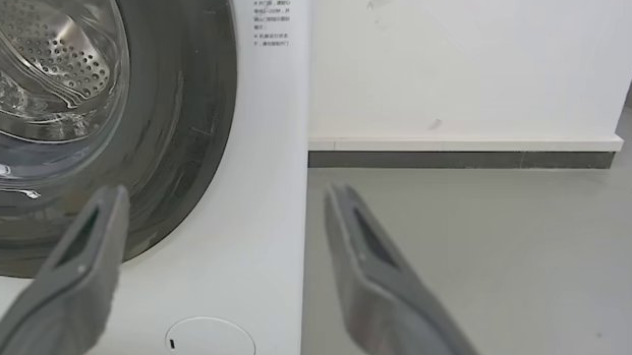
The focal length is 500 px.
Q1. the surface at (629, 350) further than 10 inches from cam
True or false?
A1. True.

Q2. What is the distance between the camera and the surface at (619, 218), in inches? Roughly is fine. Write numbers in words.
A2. Forty-two inches.

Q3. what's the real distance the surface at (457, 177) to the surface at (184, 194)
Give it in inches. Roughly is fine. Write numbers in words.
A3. Thirty-three inches.

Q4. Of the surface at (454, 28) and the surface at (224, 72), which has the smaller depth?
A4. The surface at (224, 72).

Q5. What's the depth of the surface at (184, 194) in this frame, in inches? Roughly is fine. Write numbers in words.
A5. Eighteen inches.

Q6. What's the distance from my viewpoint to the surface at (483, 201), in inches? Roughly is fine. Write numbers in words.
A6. Forty-three inches.

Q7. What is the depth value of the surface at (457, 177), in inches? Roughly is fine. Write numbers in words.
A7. Forty-six inches.

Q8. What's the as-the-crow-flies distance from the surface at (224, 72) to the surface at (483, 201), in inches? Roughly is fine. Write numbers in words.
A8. Thirty-two inches.

